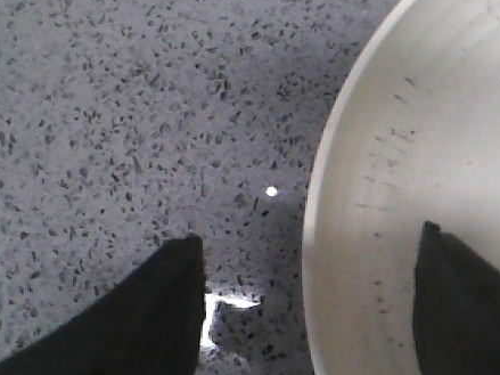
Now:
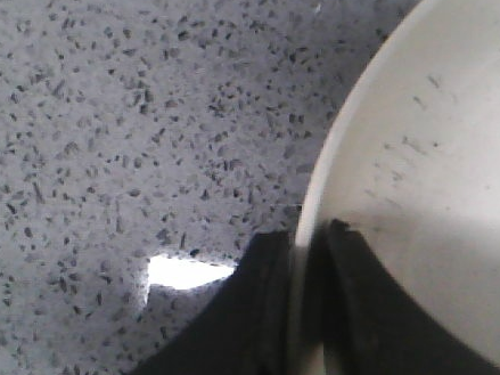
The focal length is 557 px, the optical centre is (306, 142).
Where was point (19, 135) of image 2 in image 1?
[123, 118]
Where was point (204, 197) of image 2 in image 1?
[273, 167]
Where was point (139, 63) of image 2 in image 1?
[220, 58]
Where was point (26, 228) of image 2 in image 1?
[127, 193]
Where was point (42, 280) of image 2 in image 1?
[139, 237]
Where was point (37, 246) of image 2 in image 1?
[135, 208]
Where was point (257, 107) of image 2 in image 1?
[318, 92]
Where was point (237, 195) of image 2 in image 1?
[301, 165]
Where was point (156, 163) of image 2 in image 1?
[234, 139]
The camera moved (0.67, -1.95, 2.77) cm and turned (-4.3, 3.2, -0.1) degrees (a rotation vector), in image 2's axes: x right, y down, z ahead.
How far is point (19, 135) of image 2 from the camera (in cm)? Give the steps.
In image 1: (123, 118)
Lens distortion: small
With the camera's turn undone = (123, 118) rotated by (4.3, -3.2, 0.1) degrees = (87, 75)
Parallax in x = 87 − 19 = 68 px
Pixels from centre = 87 − 306 = -219 px
Depth = (focal length × move right − pixels from centre × move ahead) ÷ parallax = (557 × 0.67 − (-219) × 2.77) ÷ 68 = (373.19 − (-606.63)) ÷ 68 = 979.82 ÷ 68 = 14.4 cm
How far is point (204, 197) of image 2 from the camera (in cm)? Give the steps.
In image 1: (273, 167)
Lens distortion: small
With the camera's turn undone = (273, 167) rotated by (4.3, -3.2, 0.1) degrees = (242, 125)
Parallax in y = 125 − 197 = -72 px
Pixels from centre = 125 − 142 = -17 px
Depth = (focal length × move down − pixels from centre × move ahead) ÷ parallax = (557 × (-1.95) − (-17) × 2.77) ÷ (-72) = (-1086.15 − (-47.09)) ÷ (-72) = -1039.06 ÷ (-72) = 14.4 cm
